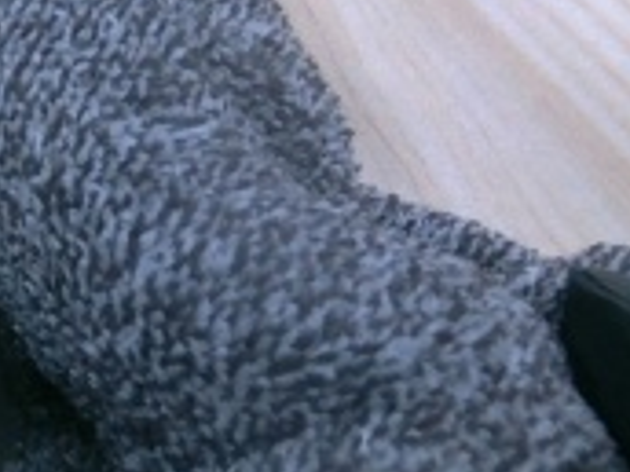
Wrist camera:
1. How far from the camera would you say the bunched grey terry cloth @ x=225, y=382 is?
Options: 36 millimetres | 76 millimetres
76 millimetres
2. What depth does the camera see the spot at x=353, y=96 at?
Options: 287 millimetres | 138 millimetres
138 millimetres
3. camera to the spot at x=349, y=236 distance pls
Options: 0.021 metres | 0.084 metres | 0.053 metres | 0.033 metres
0.084 metres
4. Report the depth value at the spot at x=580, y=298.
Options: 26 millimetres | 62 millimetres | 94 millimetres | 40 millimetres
94 millimetres
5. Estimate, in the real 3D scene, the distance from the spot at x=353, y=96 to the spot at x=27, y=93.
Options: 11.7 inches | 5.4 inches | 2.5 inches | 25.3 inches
2.5 inches
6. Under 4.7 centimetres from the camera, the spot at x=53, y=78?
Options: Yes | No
No
